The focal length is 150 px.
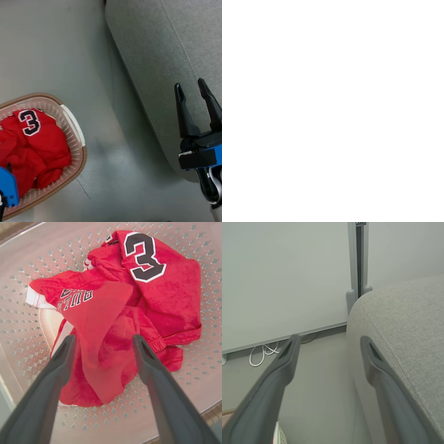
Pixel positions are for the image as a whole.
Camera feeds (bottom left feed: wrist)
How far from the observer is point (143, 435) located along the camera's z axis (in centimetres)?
14.9

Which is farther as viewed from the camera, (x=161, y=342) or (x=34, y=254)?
(x=161, y=342)

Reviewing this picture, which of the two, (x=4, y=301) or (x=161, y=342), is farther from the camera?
(x=161, y=342)

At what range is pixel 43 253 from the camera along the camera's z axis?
0.159 meters

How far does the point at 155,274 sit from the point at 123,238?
0.061 metres

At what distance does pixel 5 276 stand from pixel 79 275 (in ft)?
0.281

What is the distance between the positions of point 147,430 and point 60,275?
212mm

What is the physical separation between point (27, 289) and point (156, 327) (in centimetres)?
18.3

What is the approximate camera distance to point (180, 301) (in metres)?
0.194

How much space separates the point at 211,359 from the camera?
200 mm

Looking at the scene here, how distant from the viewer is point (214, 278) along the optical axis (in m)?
0.192

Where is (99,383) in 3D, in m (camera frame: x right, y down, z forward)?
(-0.011, 0.048, 0.147)

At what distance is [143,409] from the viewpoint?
183 mm

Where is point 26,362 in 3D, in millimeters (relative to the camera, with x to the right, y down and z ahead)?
(-106, 36, 187)

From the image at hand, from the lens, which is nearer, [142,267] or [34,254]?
[34,254]

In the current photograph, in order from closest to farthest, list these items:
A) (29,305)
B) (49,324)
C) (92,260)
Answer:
(92,260)
(29,305)
(49,324)

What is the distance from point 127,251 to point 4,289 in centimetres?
15.3

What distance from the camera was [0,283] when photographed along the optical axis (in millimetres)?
152

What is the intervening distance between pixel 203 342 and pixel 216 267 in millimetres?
106

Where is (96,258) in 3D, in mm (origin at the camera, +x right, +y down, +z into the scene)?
(-19, -94, 188)

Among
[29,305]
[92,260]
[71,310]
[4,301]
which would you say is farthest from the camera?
[29,305]

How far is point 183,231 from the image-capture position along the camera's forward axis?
0.185 metres

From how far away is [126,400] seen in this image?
0.677ft
